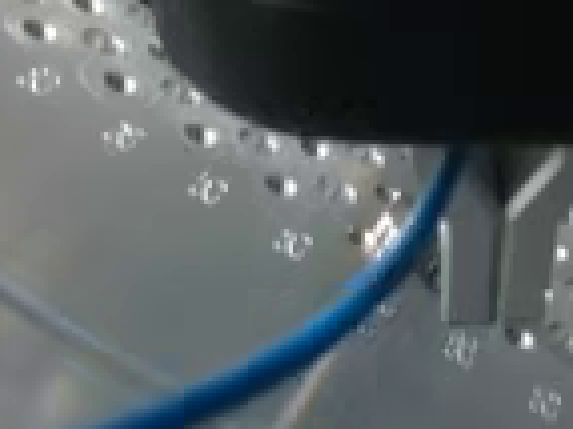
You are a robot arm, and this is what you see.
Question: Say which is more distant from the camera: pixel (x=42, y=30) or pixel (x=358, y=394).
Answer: Pixel (x=42, y=30).

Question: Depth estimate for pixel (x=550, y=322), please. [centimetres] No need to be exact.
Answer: 26 cm.

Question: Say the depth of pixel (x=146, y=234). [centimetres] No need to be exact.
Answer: 23 cm.

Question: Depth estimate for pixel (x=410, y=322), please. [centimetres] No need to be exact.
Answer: 24 cm.

